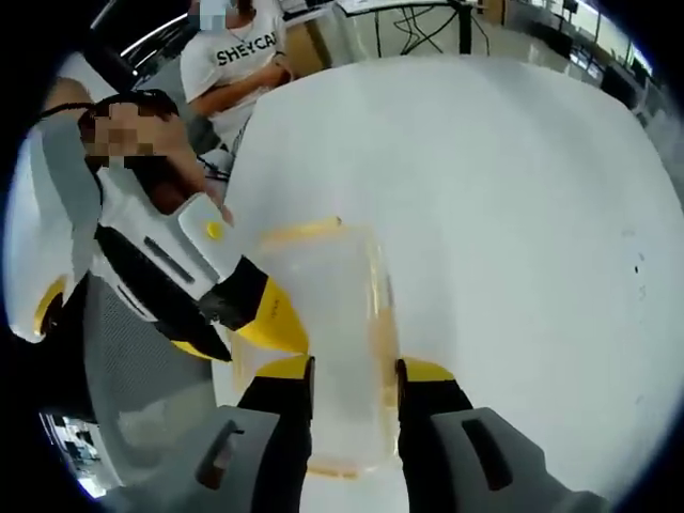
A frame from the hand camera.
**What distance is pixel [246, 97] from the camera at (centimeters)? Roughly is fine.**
49 centimeters

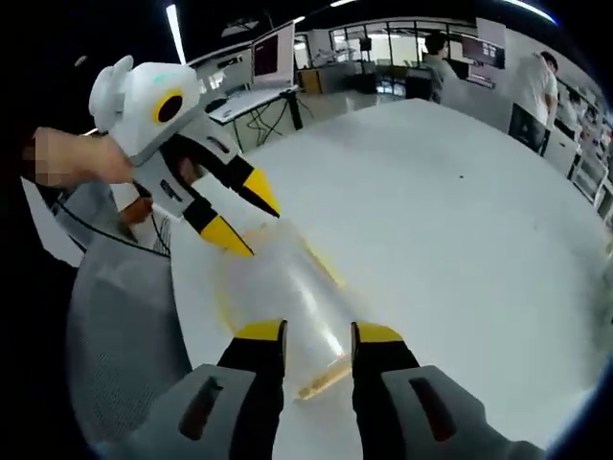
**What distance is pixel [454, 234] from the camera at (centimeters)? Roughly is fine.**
26 centimeters

